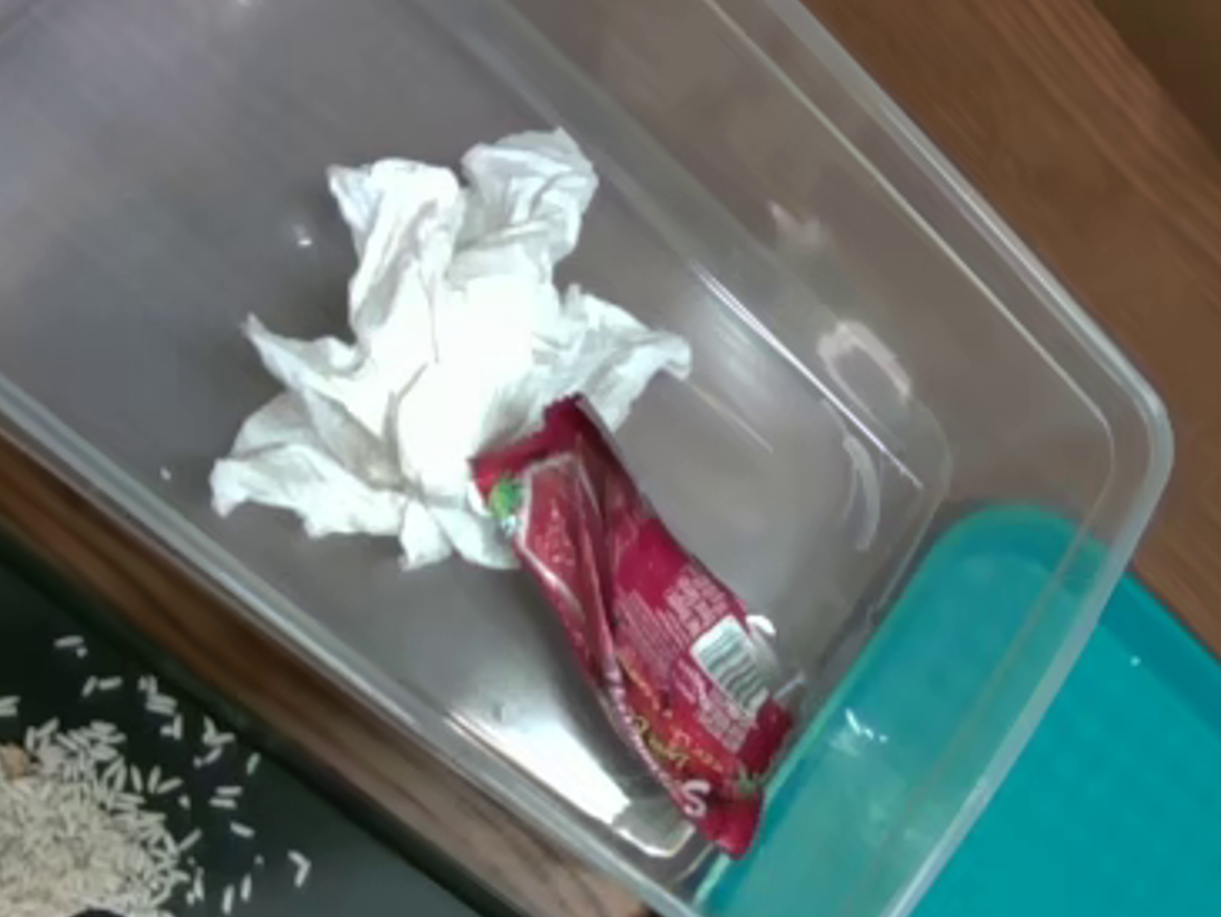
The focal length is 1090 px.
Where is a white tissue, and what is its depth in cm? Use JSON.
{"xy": [476, 346], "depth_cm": 27.5}
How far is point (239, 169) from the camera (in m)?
0.307
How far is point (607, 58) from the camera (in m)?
0.330
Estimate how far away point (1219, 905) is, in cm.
42.0
